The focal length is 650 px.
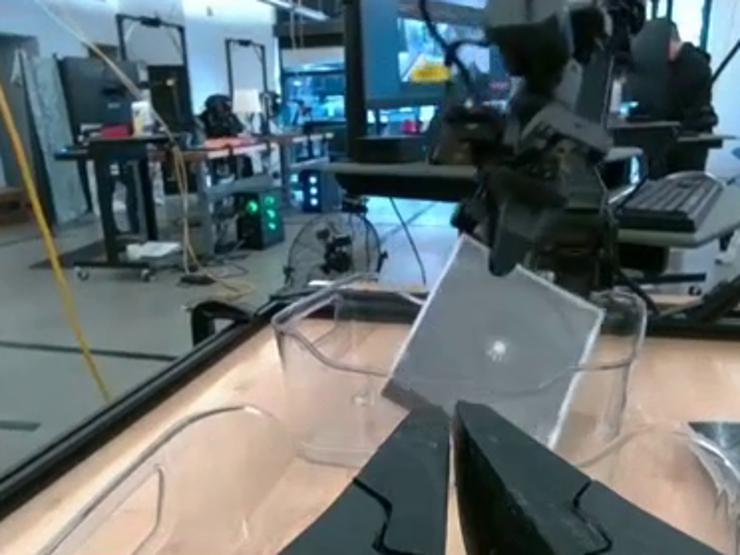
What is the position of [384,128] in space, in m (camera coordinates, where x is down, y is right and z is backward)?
(-0.315, 0.032, -1.383)

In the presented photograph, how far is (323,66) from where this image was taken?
15.777 feet

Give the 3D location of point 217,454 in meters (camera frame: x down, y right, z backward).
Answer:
(0.136, -0.117, -0.490)

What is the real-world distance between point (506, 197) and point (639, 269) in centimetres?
60.2

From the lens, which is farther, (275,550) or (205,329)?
(205,329)

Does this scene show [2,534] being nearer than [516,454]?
No

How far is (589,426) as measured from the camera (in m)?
0.51

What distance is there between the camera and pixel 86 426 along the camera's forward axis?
515 millimetres

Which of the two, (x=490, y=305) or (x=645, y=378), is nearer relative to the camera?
(x=490, y=305)

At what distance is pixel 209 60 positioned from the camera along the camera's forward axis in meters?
5.12

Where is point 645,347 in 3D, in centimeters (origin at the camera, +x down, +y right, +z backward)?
(7.5, 29.7, -68.4)

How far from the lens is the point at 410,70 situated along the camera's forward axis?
1389mm

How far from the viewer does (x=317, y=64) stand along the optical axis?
4825 mm

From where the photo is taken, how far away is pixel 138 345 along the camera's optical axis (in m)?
2.97

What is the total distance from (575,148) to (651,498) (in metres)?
0.24

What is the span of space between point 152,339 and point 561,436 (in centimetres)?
278.8

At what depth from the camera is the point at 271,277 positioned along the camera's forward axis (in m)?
3.97

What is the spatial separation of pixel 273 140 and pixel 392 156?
127.89 inches

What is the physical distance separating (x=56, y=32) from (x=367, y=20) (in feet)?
14.34

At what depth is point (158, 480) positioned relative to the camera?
0.42 m

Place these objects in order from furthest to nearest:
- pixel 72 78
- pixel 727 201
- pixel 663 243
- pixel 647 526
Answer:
pixel 72 78
pixel 727 201
pixel 663 243
pixel 647 526

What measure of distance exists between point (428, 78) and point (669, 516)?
1210 mm

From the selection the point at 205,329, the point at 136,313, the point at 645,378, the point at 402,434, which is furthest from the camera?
the point at 136,313
